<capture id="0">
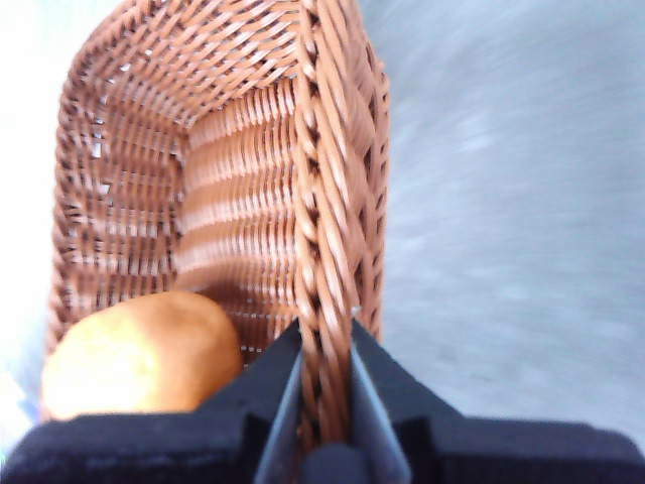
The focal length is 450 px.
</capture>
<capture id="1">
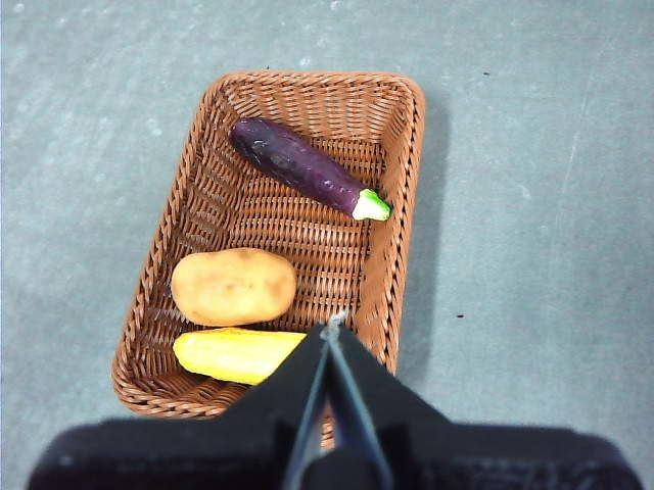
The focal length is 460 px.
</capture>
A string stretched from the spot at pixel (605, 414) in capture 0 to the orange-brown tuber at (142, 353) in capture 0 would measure 10.0 in.
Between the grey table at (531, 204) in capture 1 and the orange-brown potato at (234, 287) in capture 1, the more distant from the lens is the grey table.
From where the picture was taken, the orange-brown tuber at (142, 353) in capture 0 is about 6.9 in away.
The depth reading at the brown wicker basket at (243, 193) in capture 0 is 9.5 in.
